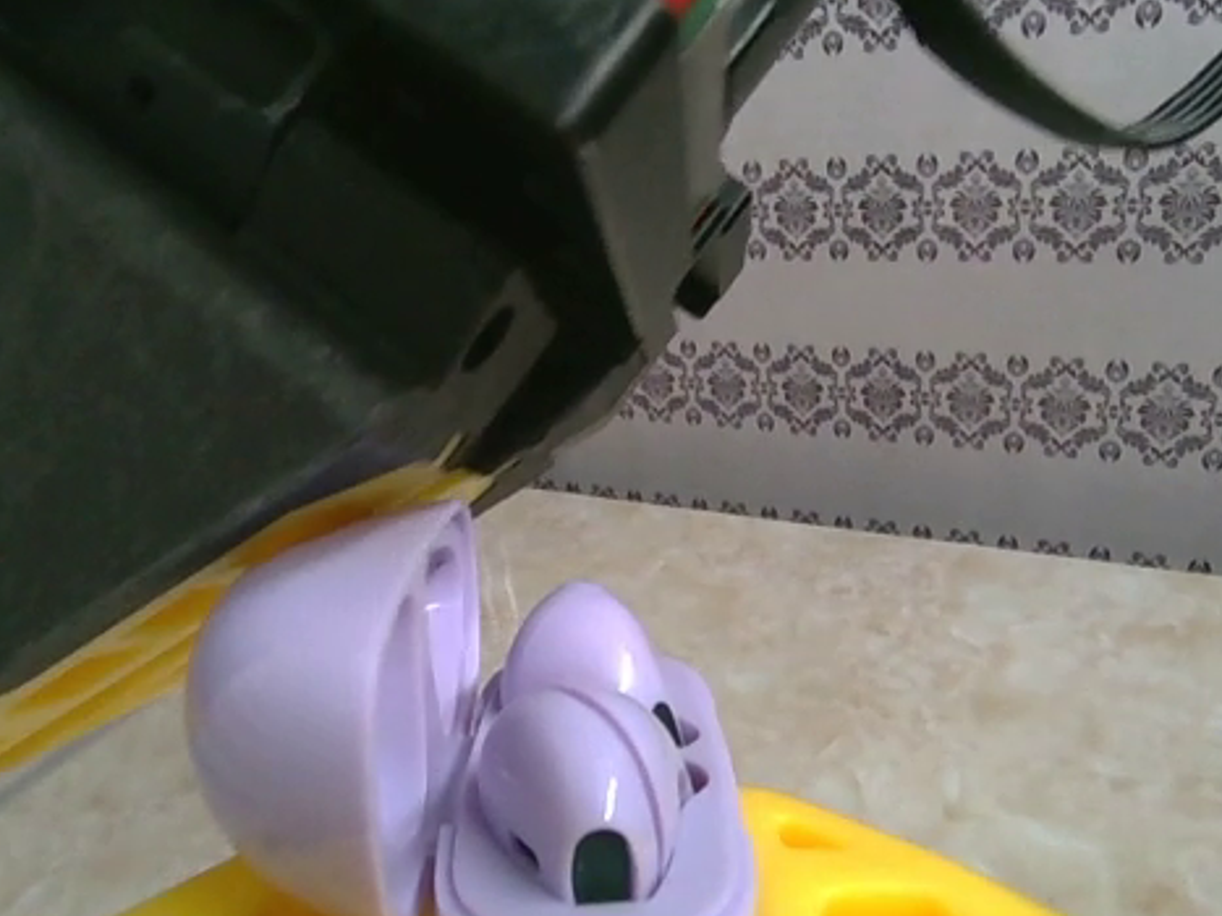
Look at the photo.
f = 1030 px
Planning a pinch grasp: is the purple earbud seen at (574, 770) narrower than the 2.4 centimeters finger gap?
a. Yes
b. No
a.

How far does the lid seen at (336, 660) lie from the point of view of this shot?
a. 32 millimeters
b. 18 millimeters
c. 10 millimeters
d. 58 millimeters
d.

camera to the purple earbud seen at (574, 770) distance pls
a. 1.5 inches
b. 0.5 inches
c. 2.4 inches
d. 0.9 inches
c.

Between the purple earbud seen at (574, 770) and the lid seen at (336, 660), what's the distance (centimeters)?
1.5 centimeters

